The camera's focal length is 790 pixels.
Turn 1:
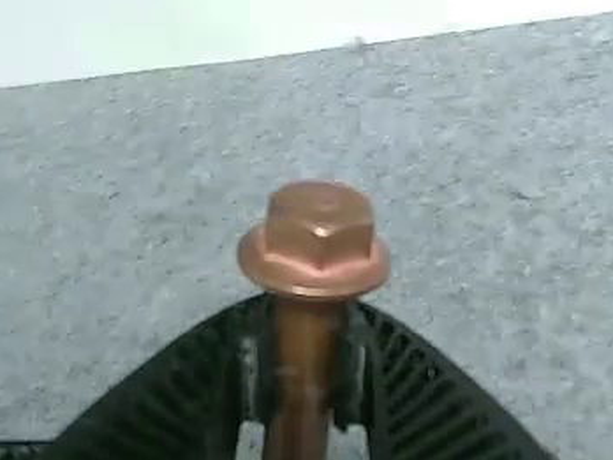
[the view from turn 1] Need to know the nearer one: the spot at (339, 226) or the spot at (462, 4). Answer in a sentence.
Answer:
In the depth comparison of the spot at (339, 226) and the spot at (462, 4), the closer one is the spot at (339, 226).
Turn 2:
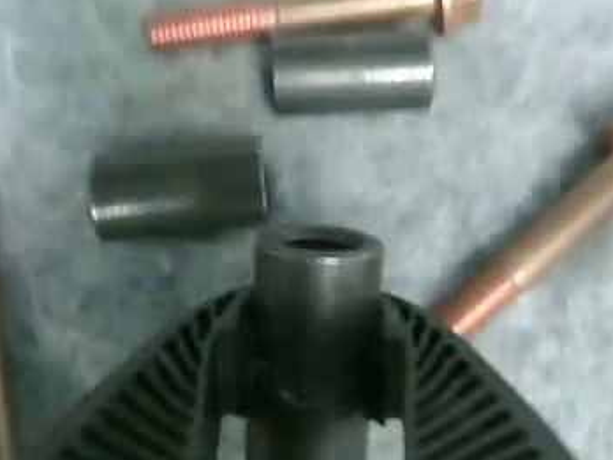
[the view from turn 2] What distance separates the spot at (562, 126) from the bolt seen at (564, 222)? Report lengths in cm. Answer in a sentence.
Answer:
The distance of the spot at (562, 126) from the bolt seen at (564, 222) is about 2.6 cm.
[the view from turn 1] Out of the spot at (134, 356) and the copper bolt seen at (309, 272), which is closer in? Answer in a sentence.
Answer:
Between the spot at (134, 356) and the copper bolt seen at (309, 272), the one more in the foreground is the copper bolt seen at (309, 272).
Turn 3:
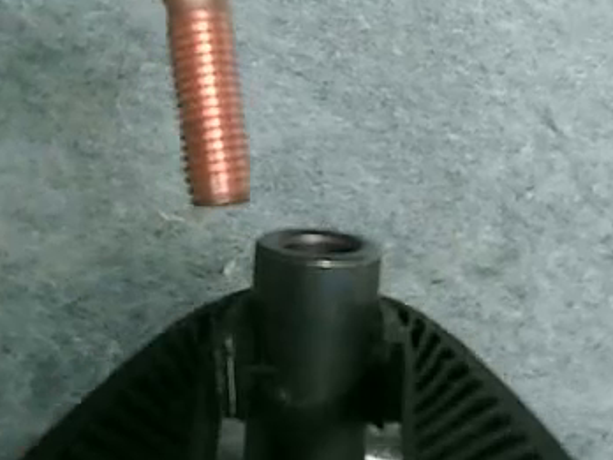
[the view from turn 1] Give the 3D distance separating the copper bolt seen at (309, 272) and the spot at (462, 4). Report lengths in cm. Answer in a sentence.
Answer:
A string stretched from the copper bolt seen at (309, 272) to the spot at (462, 4) would measure 40.2 cm.
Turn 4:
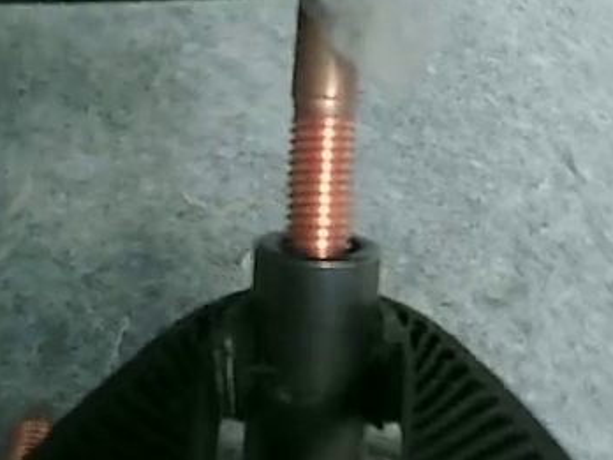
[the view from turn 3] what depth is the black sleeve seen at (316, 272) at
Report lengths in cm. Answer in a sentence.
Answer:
The distance from the camera to the black sleeve seen at (316, 272) is 11.2 cm.
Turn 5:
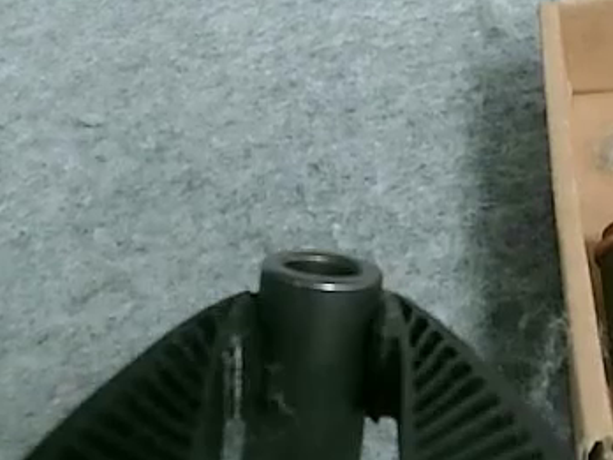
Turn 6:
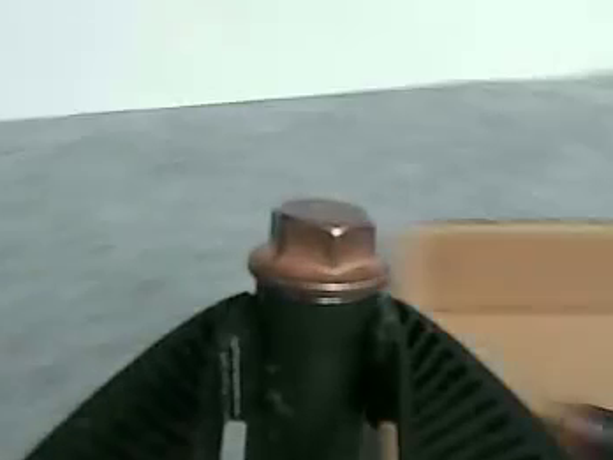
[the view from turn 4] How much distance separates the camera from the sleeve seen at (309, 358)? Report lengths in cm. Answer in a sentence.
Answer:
From where the picture was taken, the sleeve seen at (309, 358) is about 11.4 cm away.
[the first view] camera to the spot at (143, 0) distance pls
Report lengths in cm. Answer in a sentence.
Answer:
From the lens, the spot at (143, 0) is about 55.9 cm away.
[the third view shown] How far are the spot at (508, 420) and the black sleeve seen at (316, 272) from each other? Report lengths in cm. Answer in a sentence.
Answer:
The distance separating the spot at (508, 420) and the black sleeve seen at (316, 272) is roughly 3.2 cm.
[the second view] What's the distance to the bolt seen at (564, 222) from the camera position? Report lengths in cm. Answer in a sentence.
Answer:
Measured from the camera, the bolt seen at (564, 222) is 15.7 cm away.
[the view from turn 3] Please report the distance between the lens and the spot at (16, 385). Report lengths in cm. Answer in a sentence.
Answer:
The image puts the spot at (16, 385) at a depth of 20.6 cm.
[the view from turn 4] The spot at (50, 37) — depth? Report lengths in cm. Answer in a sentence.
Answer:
Looking through the camera, the spot at (50, 37) is about 26.9 cm away.
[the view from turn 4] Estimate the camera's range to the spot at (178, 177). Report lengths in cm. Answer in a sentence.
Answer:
The image puts the spot at (178, 177) at a depth of 25.0 cm.
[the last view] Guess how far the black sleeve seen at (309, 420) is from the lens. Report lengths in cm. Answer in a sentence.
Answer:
The depth of the black sleeve seen at (309, 420) is 12.4 cm.
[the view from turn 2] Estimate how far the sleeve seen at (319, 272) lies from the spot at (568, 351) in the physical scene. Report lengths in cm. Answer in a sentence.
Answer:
Measured point to point, the spot at (568, 351) and the sleeve seen at (319, 272) are 7.2 cm apart.
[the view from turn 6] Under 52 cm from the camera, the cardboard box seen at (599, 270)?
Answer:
yes
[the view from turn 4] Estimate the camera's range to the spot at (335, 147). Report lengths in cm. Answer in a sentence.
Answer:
The spot at (335, 147) has a depth from the camera of 11.4 cm.
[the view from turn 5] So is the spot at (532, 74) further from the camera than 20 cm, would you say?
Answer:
yes
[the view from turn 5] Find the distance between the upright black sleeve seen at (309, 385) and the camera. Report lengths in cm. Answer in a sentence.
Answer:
The upright black sleeve seen at (309, 385) lies at roughly 12.3 cm from the camera.
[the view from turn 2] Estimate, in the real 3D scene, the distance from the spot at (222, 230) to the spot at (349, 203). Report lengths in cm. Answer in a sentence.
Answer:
The actual distance between the spot at (222, 230) and the spot at (349, 203) is close to 2.8 cm.
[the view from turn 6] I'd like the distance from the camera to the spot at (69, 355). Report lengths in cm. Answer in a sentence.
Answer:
Seen from the camera, the spot at (69, 355) lies at a depth of 30.5 cm.
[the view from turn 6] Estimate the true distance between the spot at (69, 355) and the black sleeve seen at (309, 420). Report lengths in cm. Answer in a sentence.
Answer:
Between the spot at (69, 355) and the black sleeve seen at (309, 420), the distance is 20.2 cm.
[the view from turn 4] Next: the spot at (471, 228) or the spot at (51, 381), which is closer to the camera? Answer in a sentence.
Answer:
From the camera's viewpoint, the closer of the spot at (471, 228) and the spot at (51, 381) is the spot at (51, 381).
